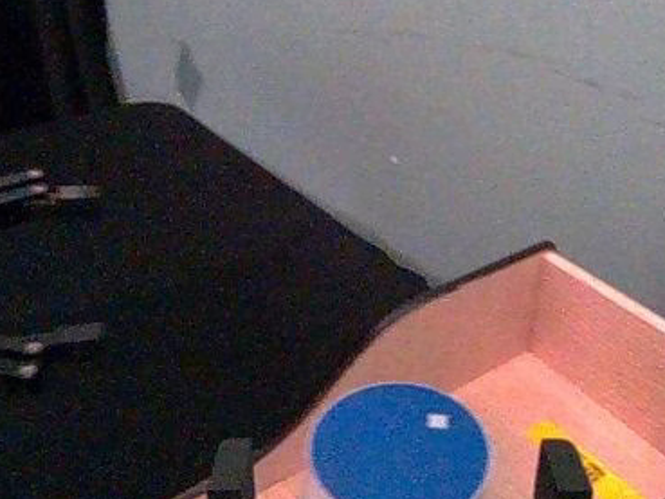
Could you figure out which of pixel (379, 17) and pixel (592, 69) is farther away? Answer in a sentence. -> Pixel (379, 17) is further.
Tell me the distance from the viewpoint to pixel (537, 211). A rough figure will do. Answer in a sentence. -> Pixel (537, 211) sits about 40 cm away.
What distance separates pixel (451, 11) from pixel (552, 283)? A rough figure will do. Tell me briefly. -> About 19 cm.
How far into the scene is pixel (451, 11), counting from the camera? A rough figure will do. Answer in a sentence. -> That's 40 cm.
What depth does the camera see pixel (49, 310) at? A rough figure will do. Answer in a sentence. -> It's 50 cm away.
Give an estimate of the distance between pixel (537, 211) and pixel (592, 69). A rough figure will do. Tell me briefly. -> 9 cm
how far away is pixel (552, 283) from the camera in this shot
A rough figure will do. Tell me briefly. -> Close to 29 cm.
